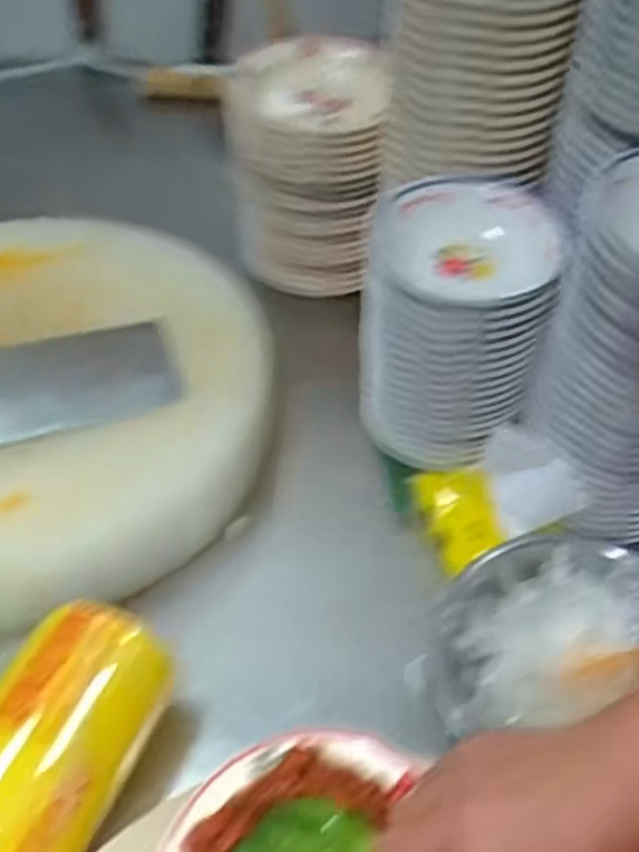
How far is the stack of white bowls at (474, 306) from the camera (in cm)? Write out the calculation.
Opposite edges: (478, 178), (435, 470)
Real size ≈ 24.6 cm
Size in the image = √((478 − 435)² + (470 − 178)²) = 295 px
Focal length ≈ 850 px
Distance = focal length × real size ÷ size in the image = 850 × 24.6 ÷ 295 = 70.9 cm
